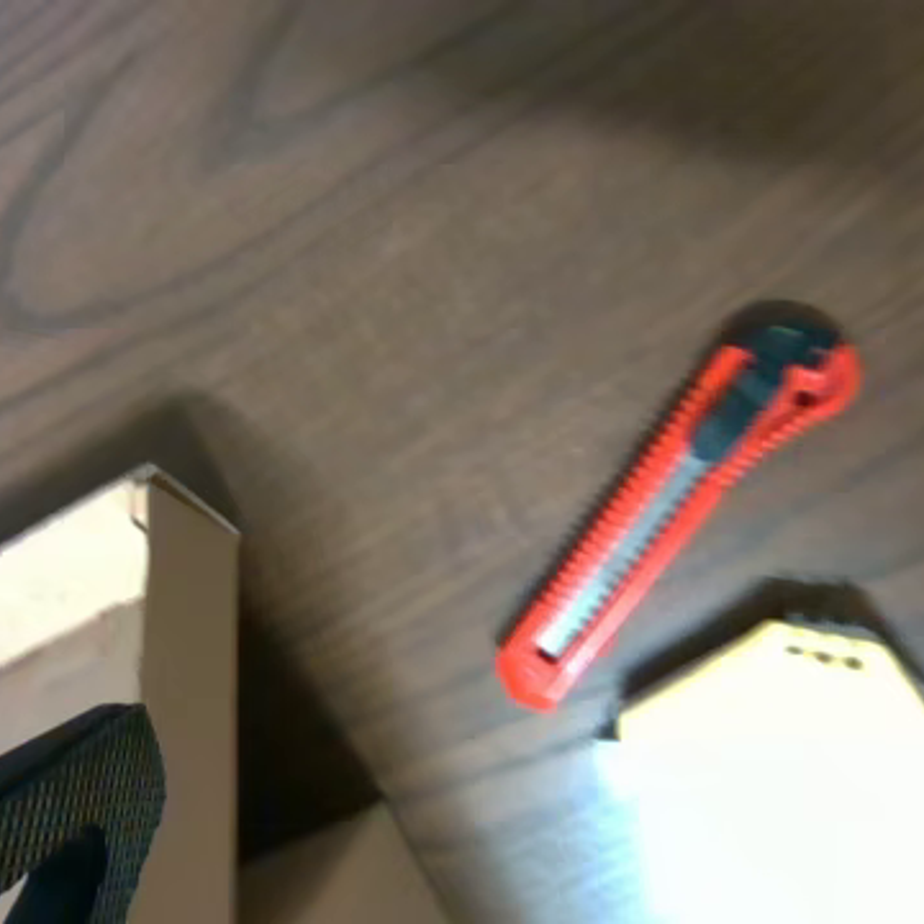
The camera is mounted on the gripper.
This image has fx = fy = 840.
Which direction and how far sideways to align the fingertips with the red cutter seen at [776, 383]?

Right by 6.4 cm

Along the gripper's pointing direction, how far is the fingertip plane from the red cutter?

Roughly 15.6 cm

